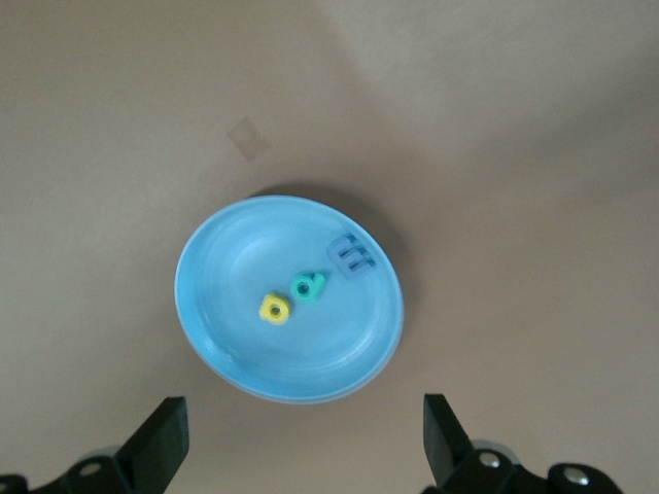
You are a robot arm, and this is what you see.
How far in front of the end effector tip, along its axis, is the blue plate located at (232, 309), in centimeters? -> 20 cm forward.
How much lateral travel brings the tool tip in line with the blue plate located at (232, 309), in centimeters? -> About 8 cm left, I think.
